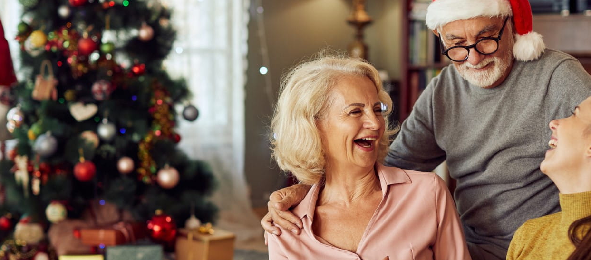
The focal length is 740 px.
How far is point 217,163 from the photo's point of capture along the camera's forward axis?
525 centimetres

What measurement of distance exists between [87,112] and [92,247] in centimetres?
65

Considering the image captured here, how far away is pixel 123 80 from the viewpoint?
364 cm

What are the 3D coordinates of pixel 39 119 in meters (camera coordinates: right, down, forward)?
(-1.22, -0.05, 3.59)

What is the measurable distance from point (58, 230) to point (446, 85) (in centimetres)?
223

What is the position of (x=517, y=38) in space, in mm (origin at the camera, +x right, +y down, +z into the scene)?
(629, -258, 2088)

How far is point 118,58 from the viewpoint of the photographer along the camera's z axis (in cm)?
405

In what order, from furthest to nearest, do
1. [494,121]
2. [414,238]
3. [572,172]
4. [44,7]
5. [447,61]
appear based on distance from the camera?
[447,61], [44,7], [494,121], [414,238], [572,172]

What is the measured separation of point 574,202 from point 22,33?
9.52 ft

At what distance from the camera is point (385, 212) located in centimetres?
182

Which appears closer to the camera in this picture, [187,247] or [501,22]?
[501,22]

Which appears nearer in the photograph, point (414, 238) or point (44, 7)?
point (414, 238)

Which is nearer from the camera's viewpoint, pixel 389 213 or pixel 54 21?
pixel 389 213

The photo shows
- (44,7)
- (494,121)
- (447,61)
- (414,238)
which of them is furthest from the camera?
(447,61)

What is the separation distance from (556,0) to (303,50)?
79.0 inches

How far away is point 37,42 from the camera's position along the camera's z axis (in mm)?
3565

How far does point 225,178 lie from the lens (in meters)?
5.28

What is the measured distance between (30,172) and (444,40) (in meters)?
2.35

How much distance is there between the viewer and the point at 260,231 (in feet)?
16.7

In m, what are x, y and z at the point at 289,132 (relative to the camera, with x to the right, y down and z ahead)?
(-0.01, 0.01, 1.92)

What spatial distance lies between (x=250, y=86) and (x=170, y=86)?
1746 millimetres

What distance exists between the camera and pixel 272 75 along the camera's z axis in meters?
5.54

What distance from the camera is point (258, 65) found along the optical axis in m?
5.45
